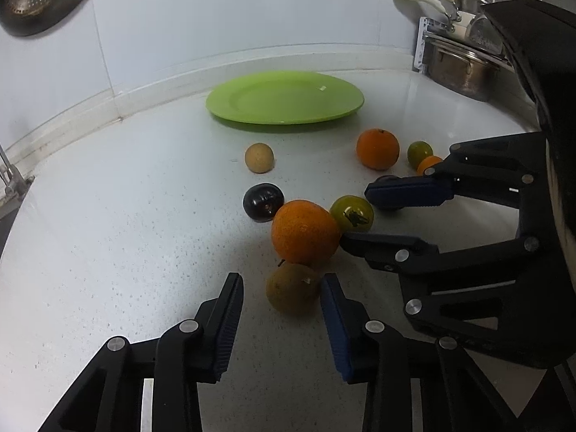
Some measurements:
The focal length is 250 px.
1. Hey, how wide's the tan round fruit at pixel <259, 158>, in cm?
~2.5 cm
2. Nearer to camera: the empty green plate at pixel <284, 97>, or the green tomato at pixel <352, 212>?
the green tomato
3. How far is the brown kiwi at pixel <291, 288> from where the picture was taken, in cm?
~11.5 cm
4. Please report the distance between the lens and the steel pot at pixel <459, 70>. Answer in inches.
~15.4 in
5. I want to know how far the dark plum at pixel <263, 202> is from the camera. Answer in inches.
~6.5 in
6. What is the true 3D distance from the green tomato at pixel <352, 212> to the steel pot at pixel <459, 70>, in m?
~0.548 m
